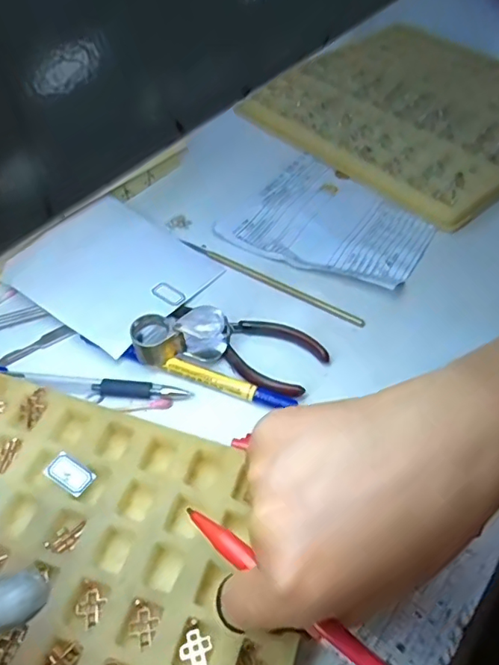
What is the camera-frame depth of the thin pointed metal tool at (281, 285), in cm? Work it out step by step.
Edges: (181, 241), (365, 325)
Physical size across the view: about 14.4 cm
Size in the image = sqrt((365 - 181)^2 + (325 - 241)^2) = 202 px
Focal length: about 530 px
Depth = focal length * physical size / size in the image = 530 * 14.4 / 202 = 37.8 cm
